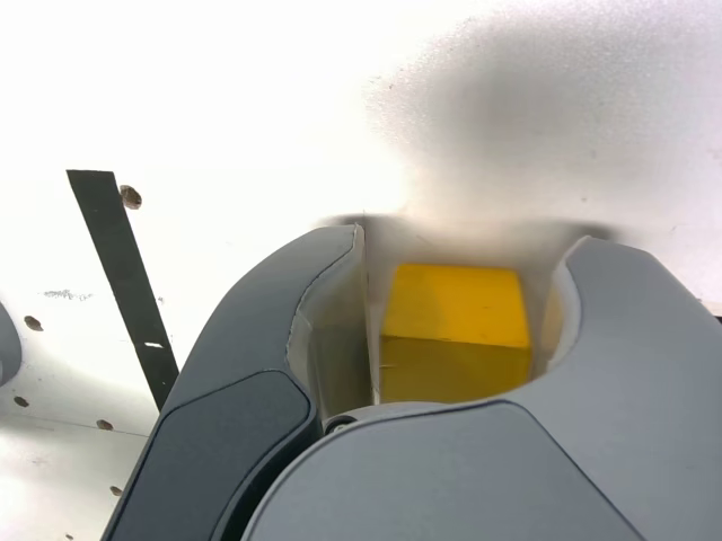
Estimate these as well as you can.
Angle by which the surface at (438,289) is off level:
89 degrees
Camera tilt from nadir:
32 degrees
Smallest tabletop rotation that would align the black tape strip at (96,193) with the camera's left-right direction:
87 degrees
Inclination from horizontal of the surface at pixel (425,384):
8 degrees
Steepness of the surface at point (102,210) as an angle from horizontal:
0 degrees
